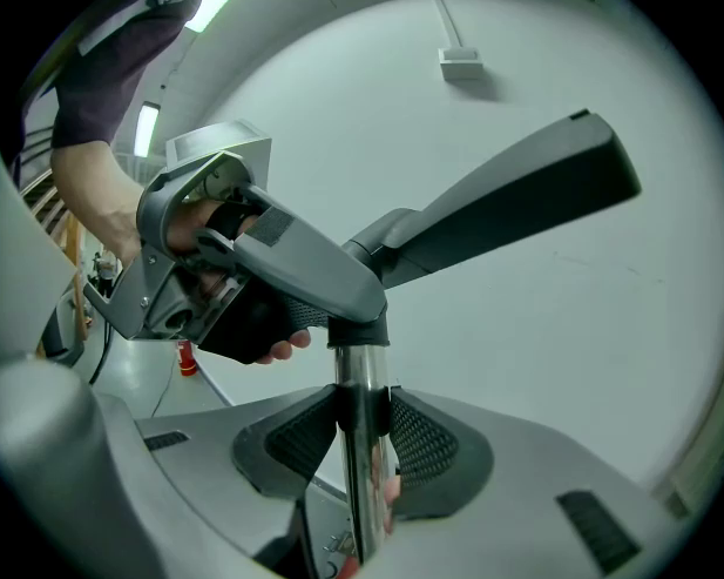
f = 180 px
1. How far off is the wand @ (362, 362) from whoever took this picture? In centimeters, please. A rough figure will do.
Somewhere near 9cm.
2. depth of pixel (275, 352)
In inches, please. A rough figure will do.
The depth is 5in.
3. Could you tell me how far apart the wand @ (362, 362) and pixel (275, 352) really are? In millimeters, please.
Approximately 73mm.
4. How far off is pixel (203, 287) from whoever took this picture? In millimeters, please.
The camera is 104mm from pixel (203, 287).
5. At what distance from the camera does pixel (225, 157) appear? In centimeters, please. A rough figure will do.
It's roughly 8cm from the lens.
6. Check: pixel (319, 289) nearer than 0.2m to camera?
Yes.
